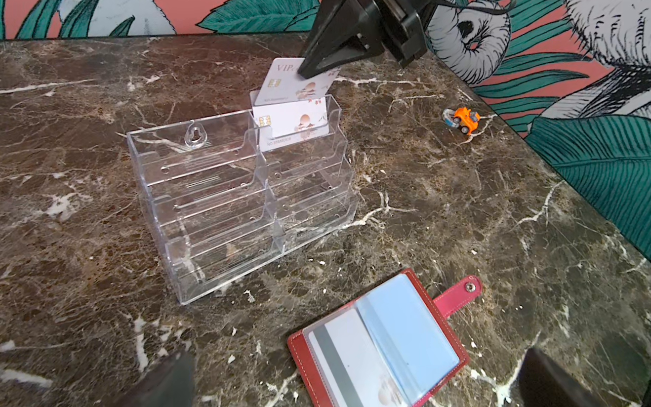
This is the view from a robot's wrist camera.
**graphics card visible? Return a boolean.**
False

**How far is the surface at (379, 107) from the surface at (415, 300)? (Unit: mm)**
Approximately 320 mm

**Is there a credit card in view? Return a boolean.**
True

